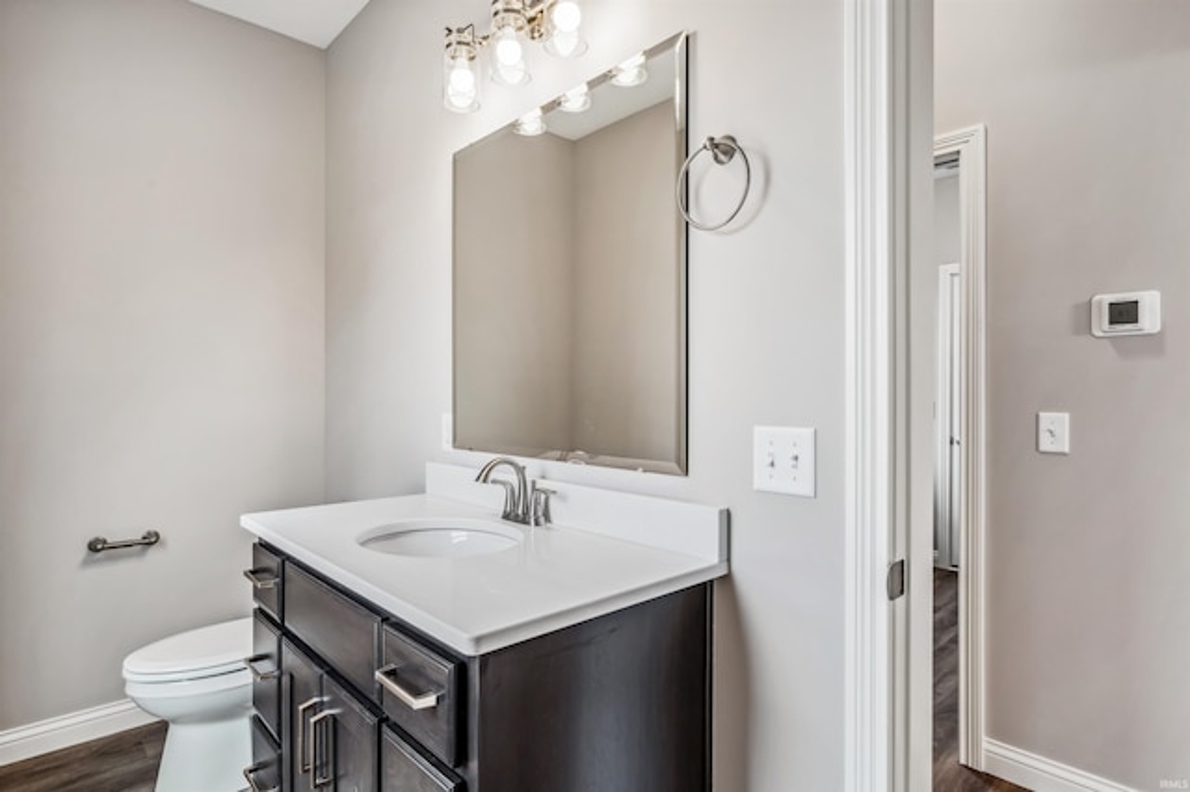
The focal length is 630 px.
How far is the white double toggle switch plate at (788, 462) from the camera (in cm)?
107.8
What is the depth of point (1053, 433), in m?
1.834
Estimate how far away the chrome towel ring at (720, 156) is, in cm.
117.1
